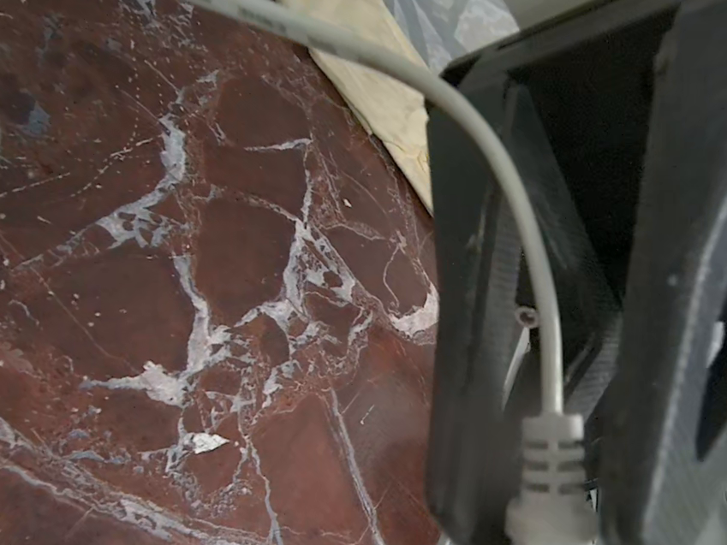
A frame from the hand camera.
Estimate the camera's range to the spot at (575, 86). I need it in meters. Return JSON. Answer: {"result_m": 0.107}
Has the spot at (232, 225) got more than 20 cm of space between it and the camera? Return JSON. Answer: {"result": true}
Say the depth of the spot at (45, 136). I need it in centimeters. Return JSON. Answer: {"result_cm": 34.3}
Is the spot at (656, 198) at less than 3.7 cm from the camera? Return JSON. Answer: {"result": false}
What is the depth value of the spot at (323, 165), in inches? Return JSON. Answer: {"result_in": 17.9}
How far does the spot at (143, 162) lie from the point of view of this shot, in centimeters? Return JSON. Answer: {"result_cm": 36.7}
